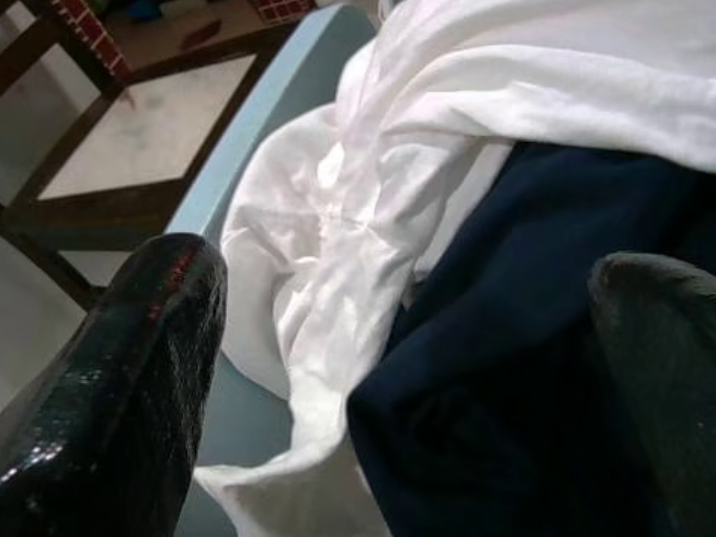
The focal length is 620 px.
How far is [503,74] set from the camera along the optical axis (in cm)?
18.2

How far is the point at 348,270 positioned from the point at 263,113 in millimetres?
175

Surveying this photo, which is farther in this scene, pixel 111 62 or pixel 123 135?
pixel 111 62

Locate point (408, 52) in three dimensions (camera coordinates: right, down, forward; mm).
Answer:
(19, -79, 218)

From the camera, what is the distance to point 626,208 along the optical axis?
15.3cm

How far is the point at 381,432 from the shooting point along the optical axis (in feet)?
0.562

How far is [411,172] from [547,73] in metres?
0.054

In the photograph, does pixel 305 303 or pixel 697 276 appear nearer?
pixel 697 276

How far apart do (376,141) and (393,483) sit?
115 millimetres

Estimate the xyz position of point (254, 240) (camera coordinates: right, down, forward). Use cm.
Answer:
(-4.7, -1.3, 28.1)

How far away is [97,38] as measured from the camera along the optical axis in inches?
47.09

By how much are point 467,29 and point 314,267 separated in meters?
0.110

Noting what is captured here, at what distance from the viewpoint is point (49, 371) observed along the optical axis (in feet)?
0.214

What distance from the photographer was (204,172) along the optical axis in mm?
342

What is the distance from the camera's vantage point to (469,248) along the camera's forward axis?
180mm

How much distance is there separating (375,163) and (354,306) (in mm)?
52

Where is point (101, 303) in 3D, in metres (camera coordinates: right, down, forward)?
(-0.031, 0.004, 0.076)

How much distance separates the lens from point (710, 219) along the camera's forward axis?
0.498ft

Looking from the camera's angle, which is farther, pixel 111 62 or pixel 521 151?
pixel 111 62

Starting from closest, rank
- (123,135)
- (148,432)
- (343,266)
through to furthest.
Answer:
(148,432)
(343,266)
(123,135)

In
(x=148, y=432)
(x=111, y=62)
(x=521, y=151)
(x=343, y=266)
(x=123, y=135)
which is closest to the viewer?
(x=148, y=432)

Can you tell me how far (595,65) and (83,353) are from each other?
0.150 meters

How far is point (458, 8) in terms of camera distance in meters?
0.199
